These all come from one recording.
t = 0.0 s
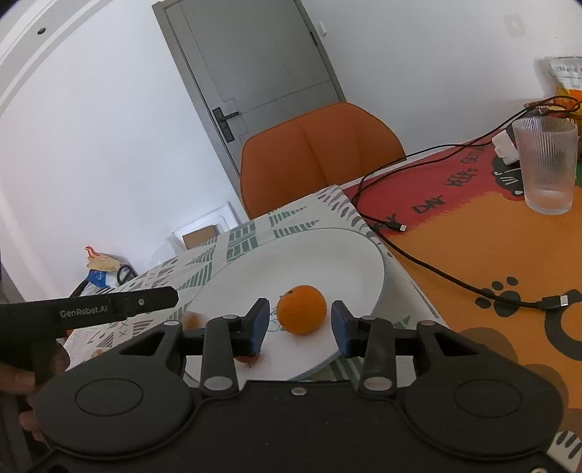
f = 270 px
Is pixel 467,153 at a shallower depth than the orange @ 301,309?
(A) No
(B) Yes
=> A
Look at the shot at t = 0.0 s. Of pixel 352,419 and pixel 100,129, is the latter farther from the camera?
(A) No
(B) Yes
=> B
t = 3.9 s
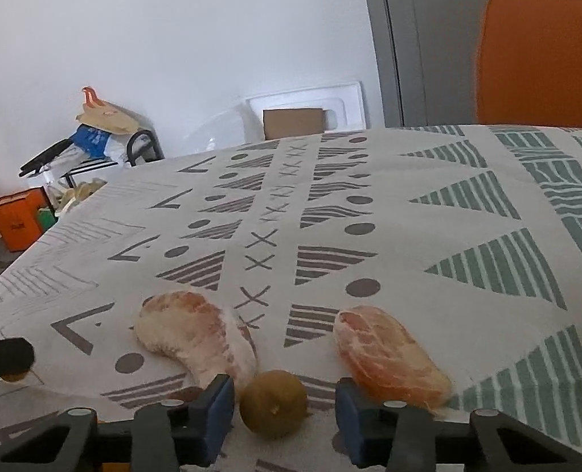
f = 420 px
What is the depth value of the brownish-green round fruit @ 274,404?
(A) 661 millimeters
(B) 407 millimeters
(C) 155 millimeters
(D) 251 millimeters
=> C
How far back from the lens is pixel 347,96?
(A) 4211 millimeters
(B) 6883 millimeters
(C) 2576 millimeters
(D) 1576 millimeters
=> D
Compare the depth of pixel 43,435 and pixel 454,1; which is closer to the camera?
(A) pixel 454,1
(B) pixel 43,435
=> B
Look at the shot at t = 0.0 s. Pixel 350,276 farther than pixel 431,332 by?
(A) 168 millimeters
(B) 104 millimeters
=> A
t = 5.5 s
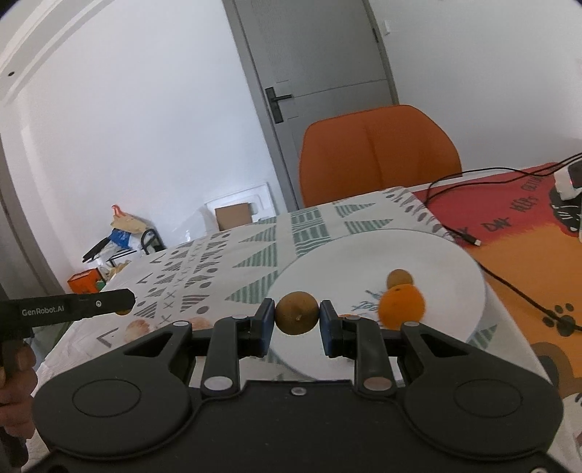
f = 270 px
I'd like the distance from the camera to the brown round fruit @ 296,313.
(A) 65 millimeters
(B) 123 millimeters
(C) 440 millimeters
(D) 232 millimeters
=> B
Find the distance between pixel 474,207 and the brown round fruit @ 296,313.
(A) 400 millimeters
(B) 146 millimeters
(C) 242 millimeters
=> A
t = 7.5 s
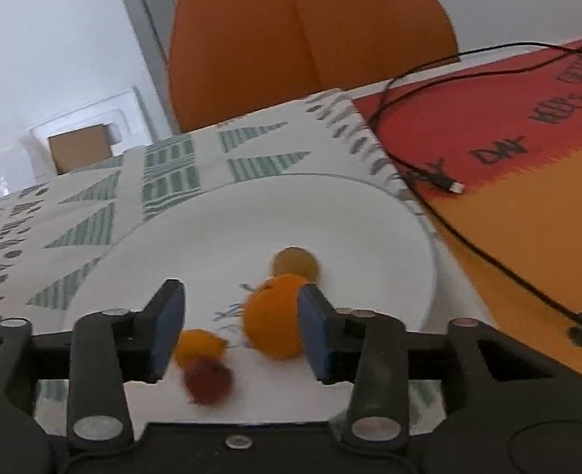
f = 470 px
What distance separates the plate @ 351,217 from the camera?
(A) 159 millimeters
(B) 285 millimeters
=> B
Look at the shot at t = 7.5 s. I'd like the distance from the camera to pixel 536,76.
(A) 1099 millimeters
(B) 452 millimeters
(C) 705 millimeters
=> B
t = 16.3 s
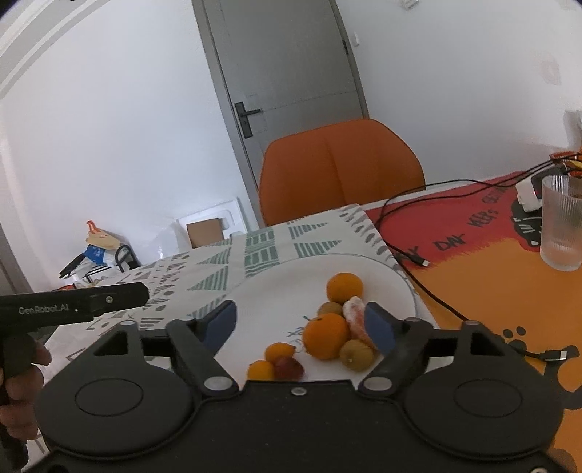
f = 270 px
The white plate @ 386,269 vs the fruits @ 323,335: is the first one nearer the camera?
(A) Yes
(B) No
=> B
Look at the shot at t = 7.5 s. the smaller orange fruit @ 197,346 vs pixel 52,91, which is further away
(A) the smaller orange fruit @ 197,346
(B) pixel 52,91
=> B
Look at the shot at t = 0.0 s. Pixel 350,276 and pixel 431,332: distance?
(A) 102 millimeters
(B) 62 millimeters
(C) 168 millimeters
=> C
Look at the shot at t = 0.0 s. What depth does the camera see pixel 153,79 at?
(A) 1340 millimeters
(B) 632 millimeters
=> A
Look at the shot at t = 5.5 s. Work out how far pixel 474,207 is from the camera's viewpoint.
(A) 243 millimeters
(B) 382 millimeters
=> B
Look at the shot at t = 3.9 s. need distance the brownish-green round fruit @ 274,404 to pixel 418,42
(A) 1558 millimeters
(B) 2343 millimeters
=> A
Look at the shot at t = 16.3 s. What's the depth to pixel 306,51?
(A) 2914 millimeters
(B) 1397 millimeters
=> B
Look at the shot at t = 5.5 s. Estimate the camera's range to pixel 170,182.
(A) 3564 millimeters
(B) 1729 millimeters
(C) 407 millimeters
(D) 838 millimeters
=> B
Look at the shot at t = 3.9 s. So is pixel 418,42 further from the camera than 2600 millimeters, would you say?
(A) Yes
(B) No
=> B
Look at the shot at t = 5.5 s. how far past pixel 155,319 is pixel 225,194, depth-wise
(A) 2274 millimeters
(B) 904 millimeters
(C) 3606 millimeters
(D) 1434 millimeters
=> D
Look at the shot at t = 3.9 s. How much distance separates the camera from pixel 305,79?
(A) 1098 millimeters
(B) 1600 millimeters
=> B
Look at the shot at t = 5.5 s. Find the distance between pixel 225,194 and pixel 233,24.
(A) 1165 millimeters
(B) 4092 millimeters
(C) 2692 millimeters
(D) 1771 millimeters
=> A
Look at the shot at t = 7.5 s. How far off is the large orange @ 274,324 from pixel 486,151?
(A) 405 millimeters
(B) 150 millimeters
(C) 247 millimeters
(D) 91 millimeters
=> C
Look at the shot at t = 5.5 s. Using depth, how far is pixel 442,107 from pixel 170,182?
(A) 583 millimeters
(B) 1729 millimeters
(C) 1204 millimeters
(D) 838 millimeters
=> B
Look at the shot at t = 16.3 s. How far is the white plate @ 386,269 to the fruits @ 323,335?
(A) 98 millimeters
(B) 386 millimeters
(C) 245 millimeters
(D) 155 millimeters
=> A
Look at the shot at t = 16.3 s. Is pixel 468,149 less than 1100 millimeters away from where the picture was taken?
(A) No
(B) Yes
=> B
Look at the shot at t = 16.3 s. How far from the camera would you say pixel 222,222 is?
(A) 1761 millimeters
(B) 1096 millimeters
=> A
